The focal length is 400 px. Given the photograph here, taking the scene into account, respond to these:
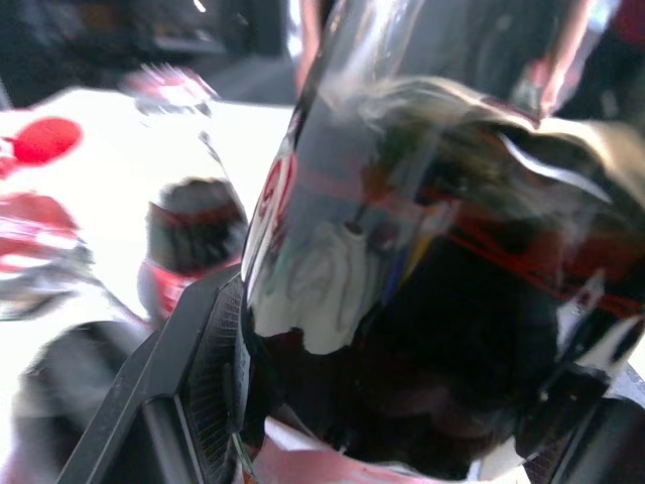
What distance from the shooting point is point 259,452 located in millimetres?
69

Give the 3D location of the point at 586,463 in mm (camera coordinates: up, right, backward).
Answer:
(-35, 42, -62)

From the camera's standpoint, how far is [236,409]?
0.231ft

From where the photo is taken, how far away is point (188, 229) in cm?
17.0

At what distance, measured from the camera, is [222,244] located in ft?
0.594

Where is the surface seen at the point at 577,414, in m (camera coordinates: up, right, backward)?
(-0.027, 0.041, -0.062)

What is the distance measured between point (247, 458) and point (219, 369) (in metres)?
0.018

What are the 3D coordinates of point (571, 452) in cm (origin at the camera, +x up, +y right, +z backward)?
(-3.4, 4.1, -6.4)

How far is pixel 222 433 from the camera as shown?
69 millimetres

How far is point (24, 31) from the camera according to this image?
86.4 centimetres

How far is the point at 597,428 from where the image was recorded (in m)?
0.061

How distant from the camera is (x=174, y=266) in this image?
0.175 metres

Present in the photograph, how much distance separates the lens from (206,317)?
6.8 centimetres

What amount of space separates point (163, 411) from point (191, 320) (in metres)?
0.015

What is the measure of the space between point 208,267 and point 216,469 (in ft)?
0.394
